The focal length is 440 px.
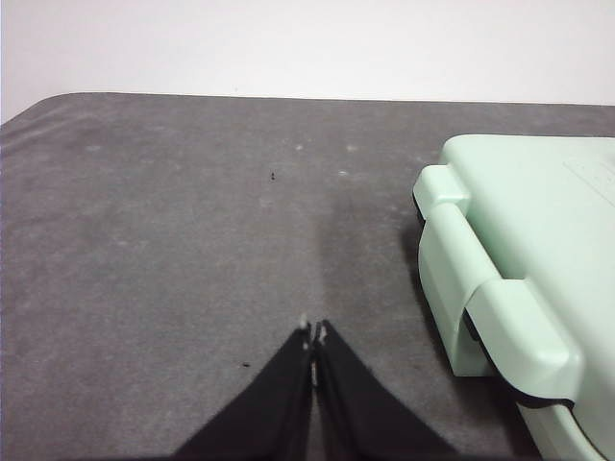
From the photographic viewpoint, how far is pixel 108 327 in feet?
0.890

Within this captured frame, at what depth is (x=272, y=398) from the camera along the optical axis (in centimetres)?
8.1

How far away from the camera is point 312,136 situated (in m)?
0.551

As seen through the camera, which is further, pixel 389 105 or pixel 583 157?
pixel 389 105

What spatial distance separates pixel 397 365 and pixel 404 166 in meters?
0.280

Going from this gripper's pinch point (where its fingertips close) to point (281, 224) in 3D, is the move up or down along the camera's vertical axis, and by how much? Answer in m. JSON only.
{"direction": "up", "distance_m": 0.036}

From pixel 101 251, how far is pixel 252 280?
12.2 centimetres

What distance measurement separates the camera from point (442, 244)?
0.826 ft

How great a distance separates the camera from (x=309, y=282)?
1.034 feet

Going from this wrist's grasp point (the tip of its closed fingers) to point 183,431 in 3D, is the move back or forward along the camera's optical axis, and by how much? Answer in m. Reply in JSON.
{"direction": "forward", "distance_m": 0.094}

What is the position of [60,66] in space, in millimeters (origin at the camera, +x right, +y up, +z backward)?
(-369, 239, -635)

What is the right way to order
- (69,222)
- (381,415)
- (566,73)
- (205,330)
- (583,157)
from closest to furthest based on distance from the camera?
(381,415), (205,330), (583,157), (69,222), (566,73)

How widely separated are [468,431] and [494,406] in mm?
23

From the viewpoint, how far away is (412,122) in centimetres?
61.1

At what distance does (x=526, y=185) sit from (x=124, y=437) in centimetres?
26.0

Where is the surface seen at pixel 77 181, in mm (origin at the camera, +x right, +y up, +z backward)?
(-229, 47, -423)

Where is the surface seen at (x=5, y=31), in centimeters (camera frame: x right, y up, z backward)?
(-43.1, 27.9, -60.4)

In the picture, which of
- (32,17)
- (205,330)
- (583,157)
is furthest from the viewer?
(32,17)

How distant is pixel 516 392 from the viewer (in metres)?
0.177

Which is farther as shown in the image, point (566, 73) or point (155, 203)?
point (566, 73)

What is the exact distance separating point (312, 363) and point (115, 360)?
0.577ft

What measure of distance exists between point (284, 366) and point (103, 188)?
382 mm

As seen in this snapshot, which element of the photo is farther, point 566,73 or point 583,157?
point 566,73

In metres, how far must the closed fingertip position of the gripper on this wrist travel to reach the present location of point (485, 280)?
0.118

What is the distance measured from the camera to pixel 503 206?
0.810 feet

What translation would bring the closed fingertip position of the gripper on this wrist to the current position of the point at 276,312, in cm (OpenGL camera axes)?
(-2.7, -2.4, -16.5)

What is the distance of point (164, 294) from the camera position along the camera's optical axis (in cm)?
29.8
